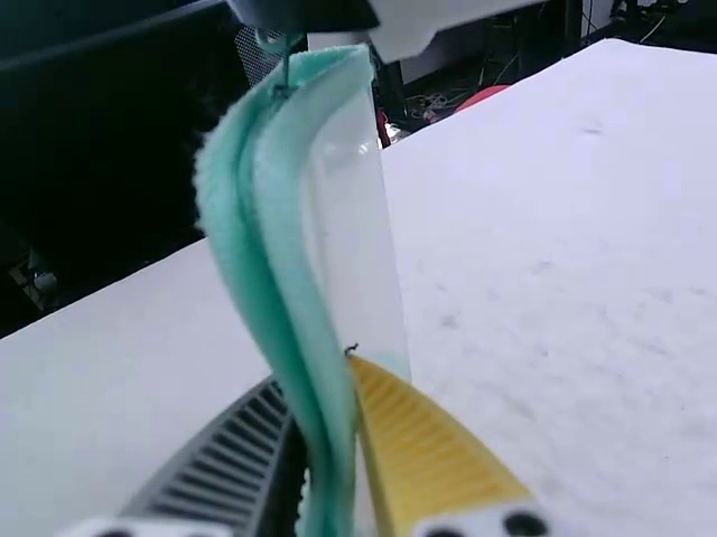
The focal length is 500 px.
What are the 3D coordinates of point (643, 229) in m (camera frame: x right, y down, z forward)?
(0.202, -0.028, 0.361)

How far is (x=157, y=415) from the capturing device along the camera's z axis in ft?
1.042

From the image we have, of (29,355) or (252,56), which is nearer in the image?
(29,355)

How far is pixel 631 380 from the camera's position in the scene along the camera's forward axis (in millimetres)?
275

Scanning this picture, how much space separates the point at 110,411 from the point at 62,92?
0.355 metres

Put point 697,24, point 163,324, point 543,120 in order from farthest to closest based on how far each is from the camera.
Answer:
point 697,24 > point 543,120 > point 163,324

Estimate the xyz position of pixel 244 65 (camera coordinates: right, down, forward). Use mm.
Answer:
(-133, -238, 590)

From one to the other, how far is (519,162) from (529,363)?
0.227m

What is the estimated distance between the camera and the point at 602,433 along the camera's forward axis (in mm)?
256

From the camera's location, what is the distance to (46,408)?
34.0cm

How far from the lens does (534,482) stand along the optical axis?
0.244 meters

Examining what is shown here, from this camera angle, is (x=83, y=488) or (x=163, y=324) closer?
(x=83, y=488)

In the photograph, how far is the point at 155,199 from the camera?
64.8 cm

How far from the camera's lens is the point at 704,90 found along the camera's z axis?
1.621 ft

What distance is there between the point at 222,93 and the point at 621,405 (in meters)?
0.528

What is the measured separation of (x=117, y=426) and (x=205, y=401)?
2.22 inches

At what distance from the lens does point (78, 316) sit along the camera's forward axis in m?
0.409

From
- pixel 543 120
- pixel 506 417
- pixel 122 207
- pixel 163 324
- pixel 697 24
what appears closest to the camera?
pixel 506 417

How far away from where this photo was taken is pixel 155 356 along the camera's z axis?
0.358 meters

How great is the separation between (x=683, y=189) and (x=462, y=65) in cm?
212.6

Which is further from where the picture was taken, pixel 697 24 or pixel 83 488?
pixel 697 24

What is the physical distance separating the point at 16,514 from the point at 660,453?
1.126 ft

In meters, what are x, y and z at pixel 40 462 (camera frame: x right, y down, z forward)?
(-0.193, 0.117, 0.307)
